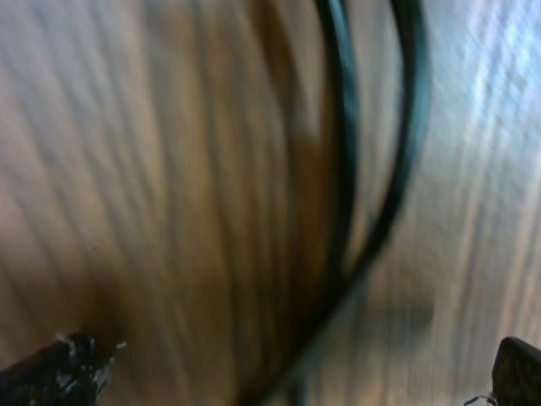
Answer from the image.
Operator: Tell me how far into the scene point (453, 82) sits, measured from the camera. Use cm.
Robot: 8.4 centimeters
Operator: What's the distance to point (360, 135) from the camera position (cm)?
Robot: 8.8 centimeters
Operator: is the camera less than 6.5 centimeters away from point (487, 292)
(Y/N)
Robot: N
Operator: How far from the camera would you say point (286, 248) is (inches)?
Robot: 3.8 inches
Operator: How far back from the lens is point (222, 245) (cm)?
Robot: 9.5 centimeters
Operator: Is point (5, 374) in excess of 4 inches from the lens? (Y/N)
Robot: N
